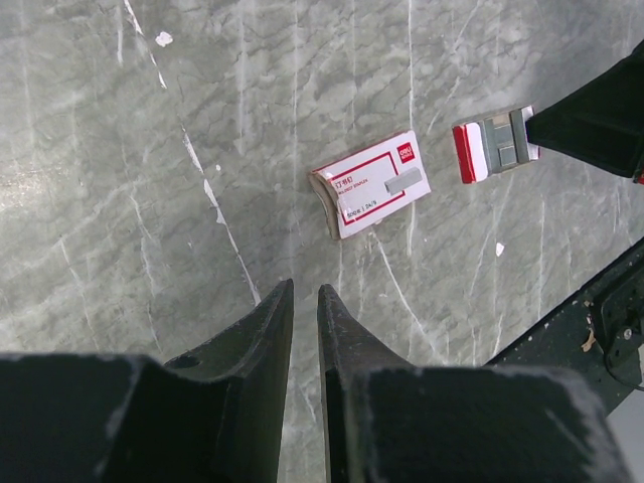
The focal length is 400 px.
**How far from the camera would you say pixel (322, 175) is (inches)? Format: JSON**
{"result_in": 8.0}

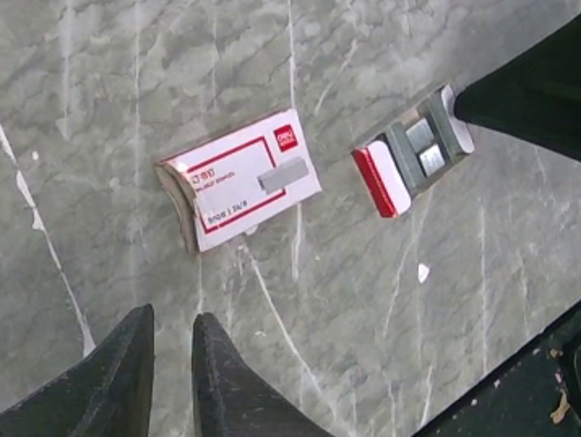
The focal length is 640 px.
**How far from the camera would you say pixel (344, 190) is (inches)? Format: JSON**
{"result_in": 12.2}

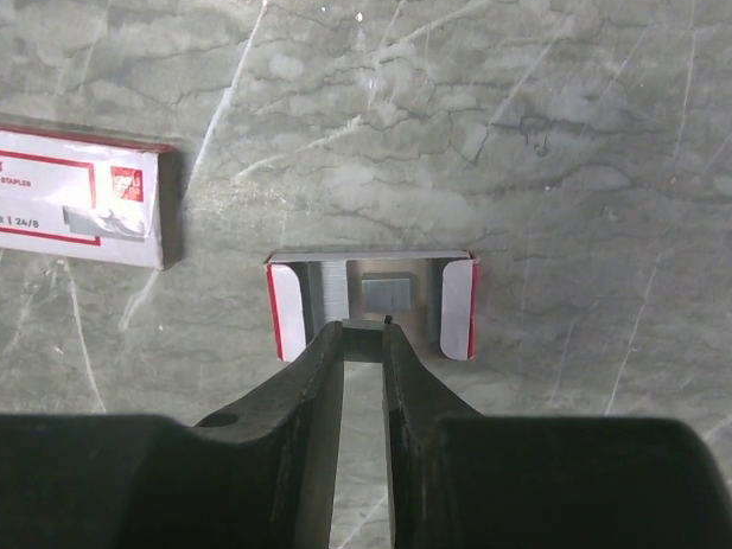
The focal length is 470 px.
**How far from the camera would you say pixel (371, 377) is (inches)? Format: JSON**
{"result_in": 7.1}

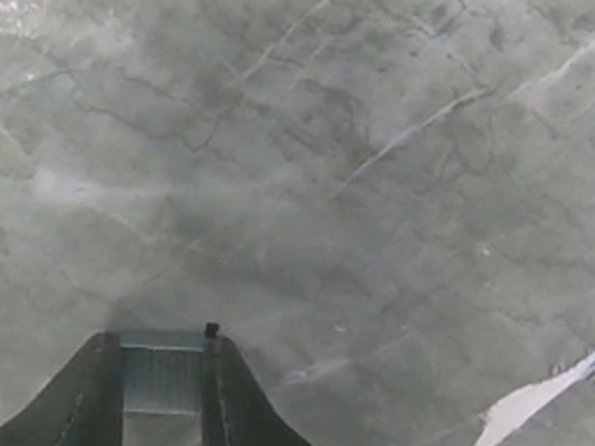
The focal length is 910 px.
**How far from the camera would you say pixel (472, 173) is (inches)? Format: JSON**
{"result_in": 5.6}

